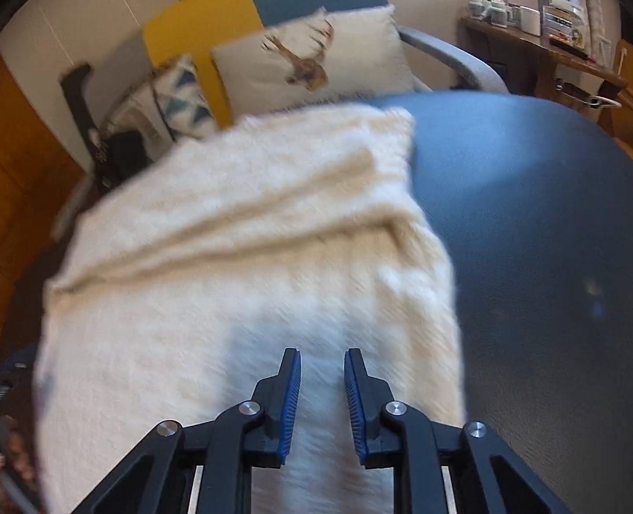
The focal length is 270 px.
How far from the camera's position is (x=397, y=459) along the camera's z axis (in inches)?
2.34

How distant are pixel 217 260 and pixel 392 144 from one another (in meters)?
0.156

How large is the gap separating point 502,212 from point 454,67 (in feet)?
1.469

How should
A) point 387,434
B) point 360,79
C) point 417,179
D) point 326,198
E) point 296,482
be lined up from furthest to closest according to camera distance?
1. point 360,79
2. point 417,179
3. point 326,198
4. point 296,482
5. point 387,434

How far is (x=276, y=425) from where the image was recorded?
0.069m

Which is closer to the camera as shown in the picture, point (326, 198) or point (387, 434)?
point (387, 434)

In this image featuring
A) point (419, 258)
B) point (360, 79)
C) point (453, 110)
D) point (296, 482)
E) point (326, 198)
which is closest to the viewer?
point (296, 482)

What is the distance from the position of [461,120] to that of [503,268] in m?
0.191

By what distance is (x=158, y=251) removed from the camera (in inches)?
7.79

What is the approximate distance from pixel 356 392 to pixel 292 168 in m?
0.160

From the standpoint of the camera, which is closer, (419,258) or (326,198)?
(419,258)

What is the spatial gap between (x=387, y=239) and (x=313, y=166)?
0.075 metres

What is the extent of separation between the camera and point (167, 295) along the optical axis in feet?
0.611

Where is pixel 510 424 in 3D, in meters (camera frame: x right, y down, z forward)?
(0.102, 0.085, 0.093)

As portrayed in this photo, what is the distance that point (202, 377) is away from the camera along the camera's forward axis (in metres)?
0.142

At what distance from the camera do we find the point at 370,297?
144 mm

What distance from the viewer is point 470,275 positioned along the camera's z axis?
0.148 metres

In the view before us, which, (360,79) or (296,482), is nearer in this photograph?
(296,482)

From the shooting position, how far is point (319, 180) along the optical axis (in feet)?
0.585

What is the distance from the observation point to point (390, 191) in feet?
0.530

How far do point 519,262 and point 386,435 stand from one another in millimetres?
146

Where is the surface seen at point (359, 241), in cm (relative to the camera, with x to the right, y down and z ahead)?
(2.6, -0.9, 16.6)

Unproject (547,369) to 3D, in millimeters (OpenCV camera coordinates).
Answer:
(131, 60, 102)
